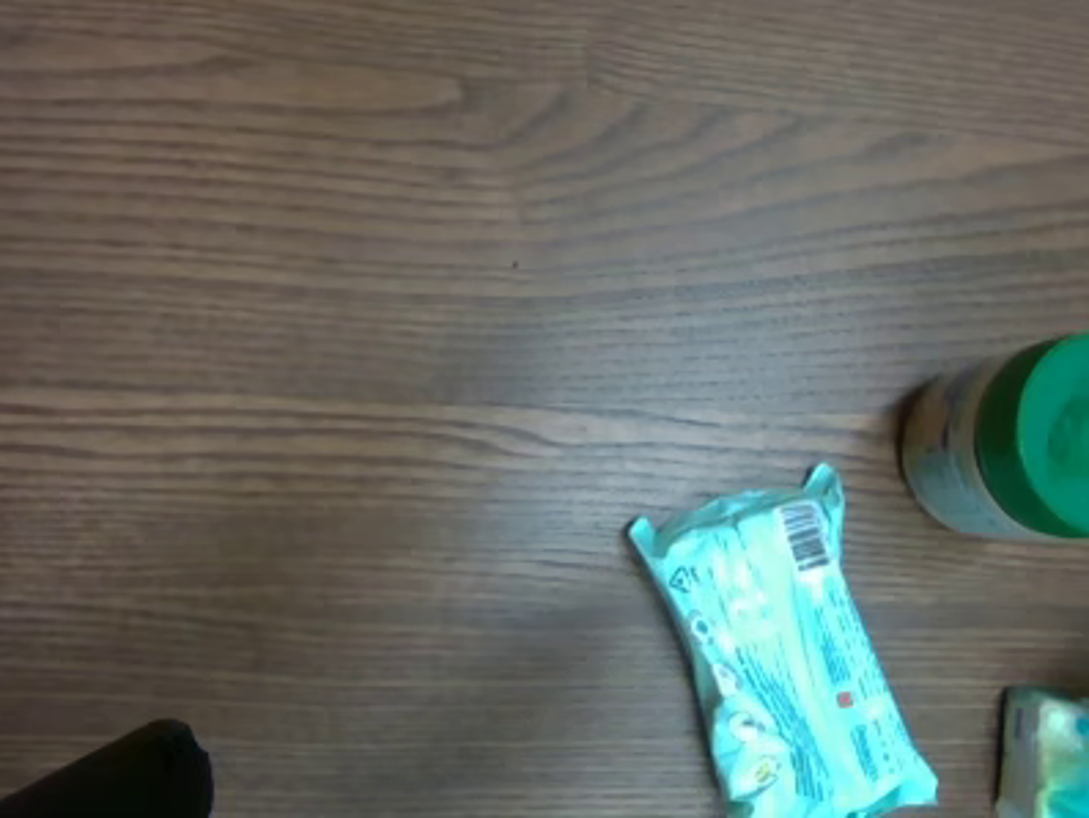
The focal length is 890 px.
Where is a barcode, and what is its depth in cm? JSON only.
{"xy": [799, 514], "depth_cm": 32.1}
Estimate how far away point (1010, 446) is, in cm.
27.5
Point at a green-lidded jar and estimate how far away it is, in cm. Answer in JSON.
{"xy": [1049, 440], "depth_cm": 27.4}
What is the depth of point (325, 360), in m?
0.315
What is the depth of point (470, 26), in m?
0.333
